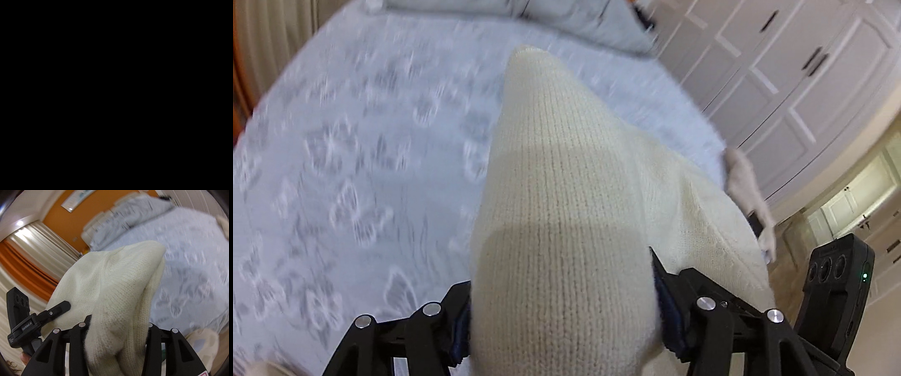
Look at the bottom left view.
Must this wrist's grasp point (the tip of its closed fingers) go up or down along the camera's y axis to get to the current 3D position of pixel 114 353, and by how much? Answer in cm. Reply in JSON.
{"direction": "down", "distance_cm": 2.3}

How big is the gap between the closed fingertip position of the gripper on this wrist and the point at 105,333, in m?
0.063

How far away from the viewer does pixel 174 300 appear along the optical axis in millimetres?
287

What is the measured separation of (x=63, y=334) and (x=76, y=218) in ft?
8.214

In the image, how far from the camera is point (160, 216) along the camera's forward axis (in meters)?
0.730

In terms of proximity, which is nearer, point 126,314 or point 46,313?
point 126,314

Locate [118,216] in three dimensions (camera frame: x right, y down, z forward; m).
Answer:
(0.054, -1.247, 1.231)

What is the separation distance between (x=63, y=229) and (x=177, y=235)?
2622 mm

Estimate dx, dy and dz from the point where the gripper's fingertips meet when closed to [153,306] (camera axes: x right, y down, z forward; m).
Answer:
(0.161, 0.046, 0.208)

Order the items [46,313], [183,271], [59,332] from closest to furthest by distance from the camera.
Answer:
[59,332] < [46,313] < [183,271]

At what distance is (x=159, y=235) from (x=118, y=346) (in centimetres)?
75.3

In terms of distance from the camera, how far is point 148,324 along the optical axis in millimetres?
80

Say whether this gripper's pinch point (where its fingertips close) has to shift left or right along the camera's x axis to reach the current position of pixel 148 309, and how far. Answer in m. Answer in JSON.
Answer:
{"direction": "right", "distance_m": 0.034}

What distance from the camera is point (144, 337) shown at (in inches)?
2.83

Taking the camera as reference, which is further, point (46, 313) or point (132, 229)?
point (132, 229)

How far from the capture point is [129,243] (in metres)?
0.792

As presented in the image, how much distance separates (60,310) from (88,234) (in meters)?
2.057

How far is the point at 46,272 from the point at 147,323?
1.768m

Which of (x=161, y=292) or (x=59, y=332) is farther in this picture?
(x=161, y=292)

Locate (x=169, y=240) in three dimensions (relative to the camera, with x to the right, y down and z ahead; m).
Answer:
(0.370, -0.311, 0.456)

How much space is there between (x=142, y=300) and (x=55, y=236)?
278.4cm

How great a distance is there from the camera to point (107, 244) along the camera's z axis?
1115 mm

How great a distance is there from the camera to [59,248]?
1.721 meters

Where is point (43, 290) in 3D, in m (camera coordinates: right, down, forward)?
(-1.155, 0.070, 1.102)

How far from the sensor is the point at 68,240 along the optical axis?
2.059m

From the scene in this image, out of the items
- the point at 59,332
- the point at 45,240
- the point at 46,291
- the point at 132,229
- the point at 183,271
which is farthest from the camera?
the point at 45,240

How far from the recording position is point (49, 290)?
1230 millimetres
